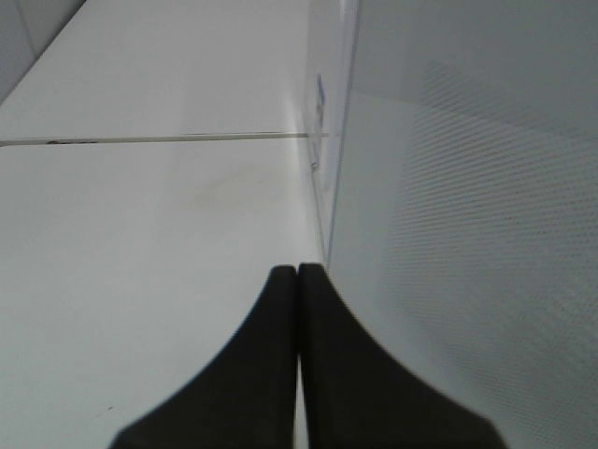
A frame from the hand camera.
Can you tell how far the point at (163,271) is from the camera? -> about 0.368 meters
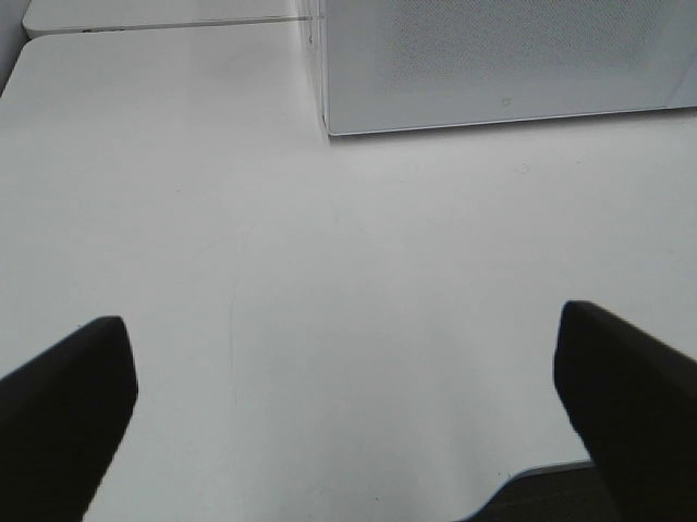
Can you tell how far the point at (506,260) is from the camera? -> about 0.444 meters
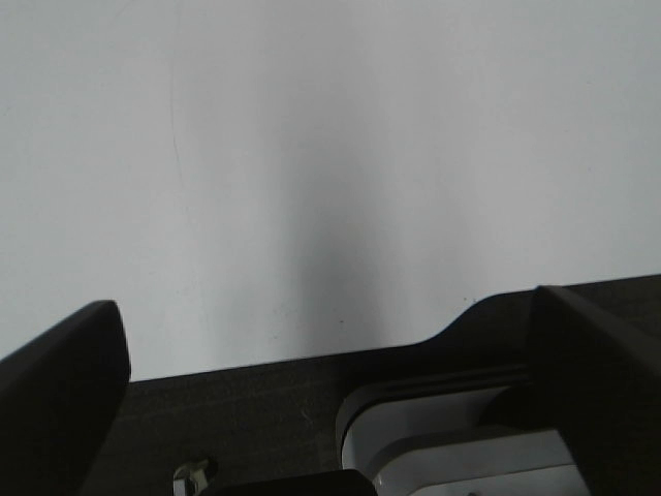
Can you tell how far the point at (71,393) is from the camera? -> about 0.097 meters
